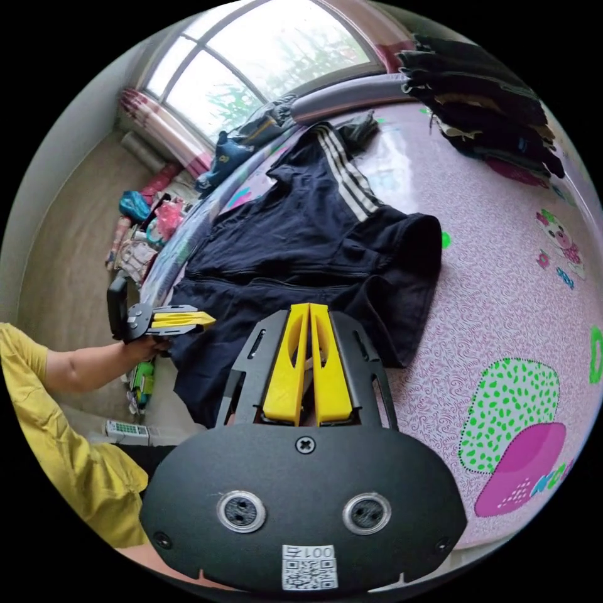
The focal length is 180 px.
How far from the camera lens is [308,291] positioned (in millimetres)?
269

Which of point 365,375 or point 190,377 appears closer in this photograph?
point 365,375

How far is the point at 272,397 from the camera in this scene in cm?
6.4

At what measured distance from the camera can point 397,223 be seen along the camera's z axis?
200 millimetres

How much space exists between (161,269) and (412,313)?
4.067 feet

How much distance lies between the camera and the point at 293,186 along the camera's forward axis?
420mm

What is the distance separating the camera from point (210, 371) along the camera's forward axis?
0.997 ft

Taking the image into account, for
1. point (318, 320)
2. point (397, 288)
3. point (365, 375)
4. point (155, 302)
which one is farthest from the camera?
point (155, 302)

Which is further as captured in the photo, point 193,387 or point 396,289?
point 193,387

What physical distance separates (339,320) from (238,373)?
6.1cm

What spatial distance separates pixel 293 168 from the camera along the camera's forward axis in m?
0.48

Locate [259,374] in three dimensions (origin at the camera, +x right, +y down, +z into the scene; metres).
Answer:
(-0.020, 0.029, 0.072)

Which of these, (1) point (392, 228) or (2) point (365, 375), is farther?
(1) point (392, 228)

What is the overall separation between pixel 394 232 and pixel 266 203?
42.4 centimetres

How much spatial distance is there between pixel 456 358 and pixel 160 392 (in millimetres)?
3005

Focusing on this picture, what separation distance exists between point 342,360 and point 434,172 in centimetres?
44.0

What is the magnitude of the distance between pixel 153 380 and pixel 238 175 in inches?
120.87

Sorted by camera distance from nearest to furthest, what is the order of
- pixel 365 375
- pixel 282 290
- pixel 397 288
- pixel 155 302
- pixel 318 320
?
pixel 365 375
pixel 318 320
pixel 397 288
pixel 282 290
pixel 155 302

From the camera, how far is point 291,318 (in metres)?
0.11

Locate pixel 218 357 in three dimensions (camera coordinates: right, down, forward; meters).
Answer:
(-0.170, 0.098, 0.316)

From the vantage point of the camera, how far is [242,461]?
0.04m

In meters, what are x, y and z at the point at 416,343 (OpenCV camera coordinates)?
(0.124, 0.040, 0.174)

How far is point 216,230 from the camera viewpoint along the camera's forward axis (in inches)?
25.21
